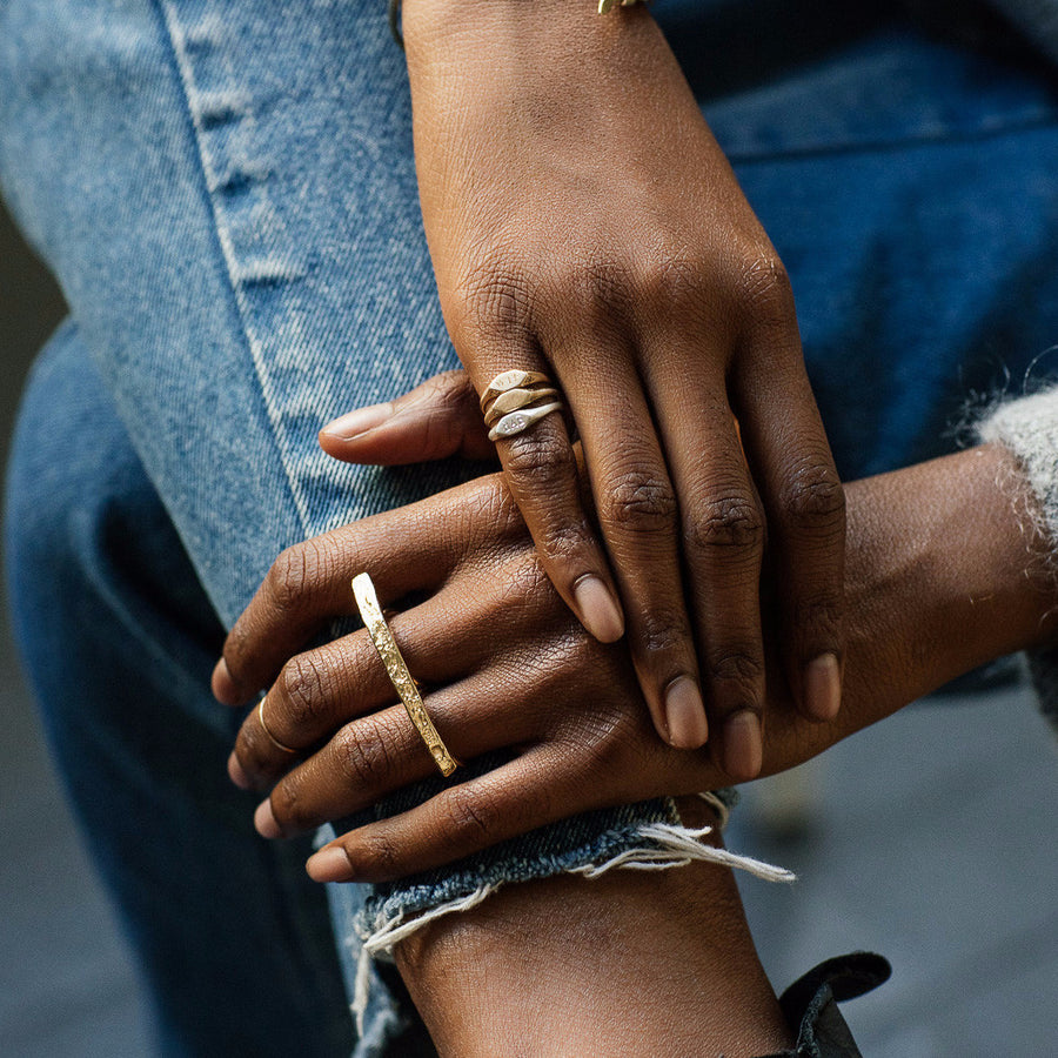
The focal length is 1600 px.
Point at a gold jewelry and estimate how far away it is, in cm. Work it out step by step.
Pixel: (400, 671)
Opposite edges: (355, 577), (447, 775)
Size in the image = sqrt((447 - 355)^2 + (775 - 577)^2) = 218 px
Physical size: about 5.2 cm
Depth = focal length * physical size / size in the image = 1600 * 5.2 / 218 = 38.2 cm
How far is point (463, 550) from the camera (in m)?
0.394
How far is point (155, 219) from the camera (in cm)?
44.3
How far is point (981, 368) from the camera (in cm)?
47.8
